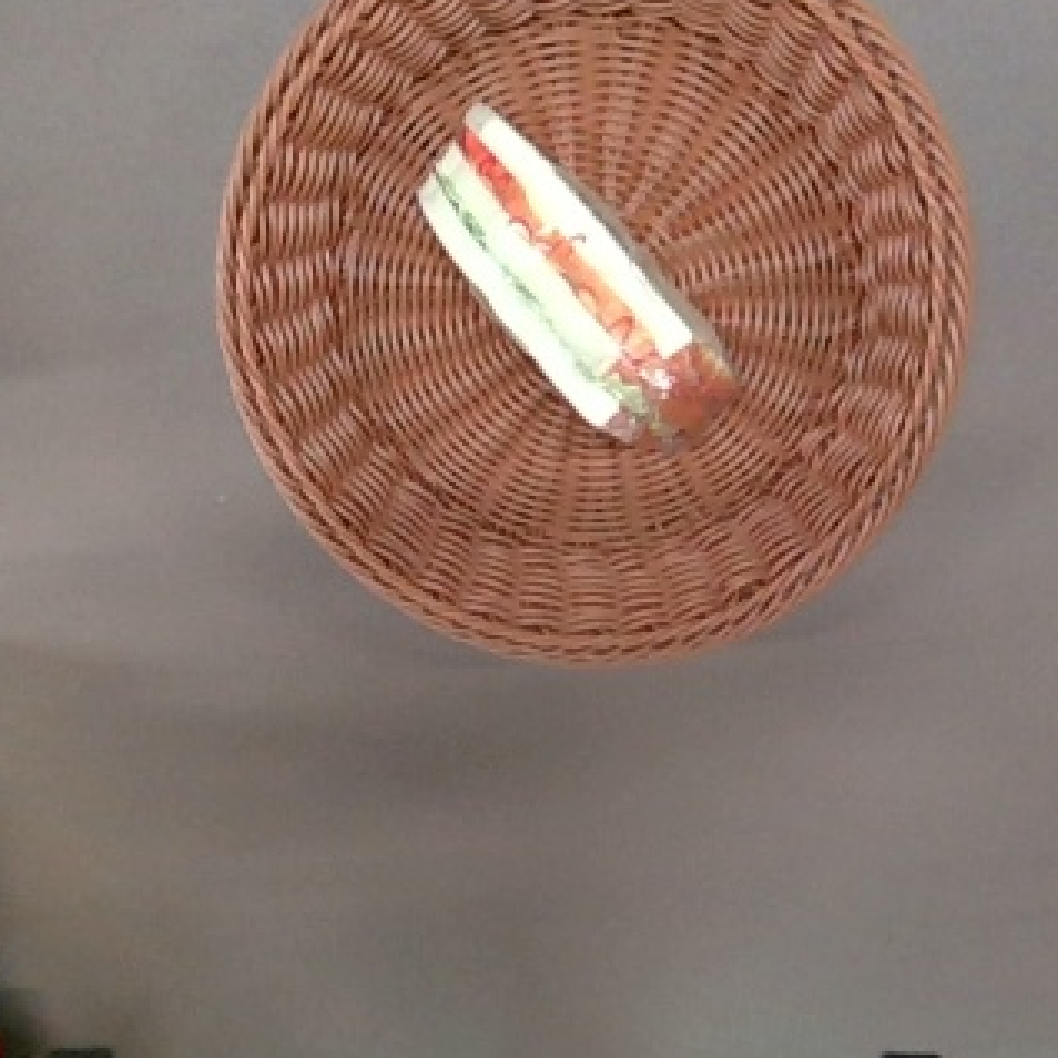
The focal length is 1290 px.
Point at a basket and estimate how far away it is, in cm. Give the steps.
Location: (673, 51)
Edges: (326, 5), (865, 544)
Apparent span = sqrt((865 - 326)^2 + (544 - 5)^2) = 762 px
Actual span: about 28.8 cm
Distance = focal length * actual span / apparent span = 1290 * 28.8 / 762 = 48.8 cm
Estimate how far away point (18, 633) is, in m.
0.611
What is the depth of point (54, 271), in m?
0.551
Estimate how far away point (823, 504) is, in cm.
54.1
